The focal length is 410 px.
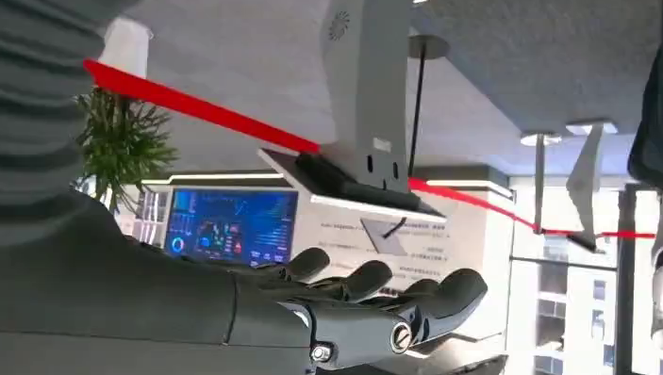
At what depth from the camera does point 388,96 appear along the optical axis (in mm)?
1141

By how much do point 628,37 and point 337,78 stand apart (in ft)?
5.25

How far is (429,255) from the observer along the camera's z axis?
4.81 meters

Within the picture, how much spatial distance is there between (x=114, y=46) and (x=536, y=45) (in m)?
2.36

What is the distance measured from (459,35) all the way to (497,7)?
0.980ft

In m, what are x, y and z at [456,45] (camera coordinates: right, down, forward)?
(0.689, -0.779, 2.193)

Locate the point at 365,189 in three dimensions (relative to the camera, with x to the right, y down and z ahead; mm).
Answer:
(87, 6, 1026)

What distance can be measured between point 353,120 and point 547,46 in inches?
60.76

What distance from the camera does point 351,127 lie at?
3.509ft

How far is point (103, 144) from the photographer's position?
234.7 centimetres

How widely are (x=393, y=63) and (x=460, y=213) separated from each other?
3824 mm

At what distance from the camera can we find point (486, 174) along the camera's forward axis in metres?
4.75

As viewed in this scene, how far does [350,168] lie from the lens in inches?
41.11

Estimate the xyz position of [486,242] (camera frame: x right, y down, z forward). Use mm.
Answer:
(1727, 614, 4445)

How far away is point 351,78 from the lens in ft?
3.60

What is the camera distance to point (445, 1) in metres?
1.82

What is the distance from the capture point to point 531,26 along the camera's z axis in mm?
1894
